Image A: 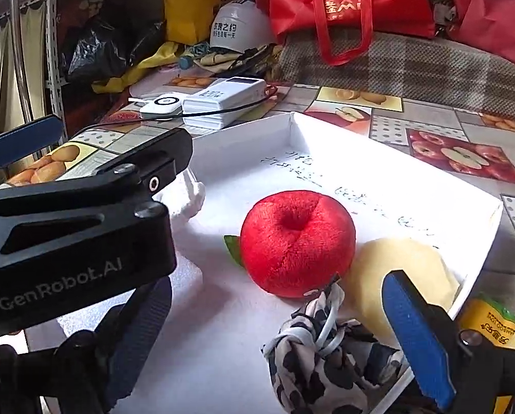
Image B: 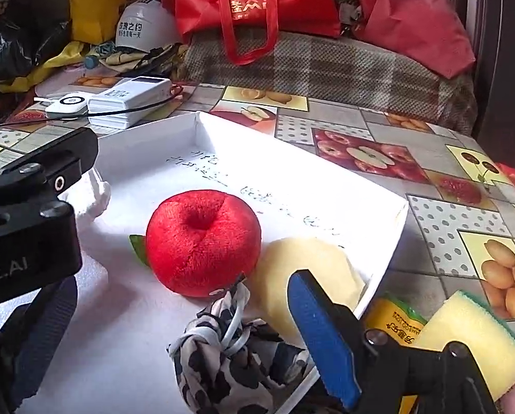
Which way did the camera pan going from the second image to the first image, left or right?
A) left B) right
A

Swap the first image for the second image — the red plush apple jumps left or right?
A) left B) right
A

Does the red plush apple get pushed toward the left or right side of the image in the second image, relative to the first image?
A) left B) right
A

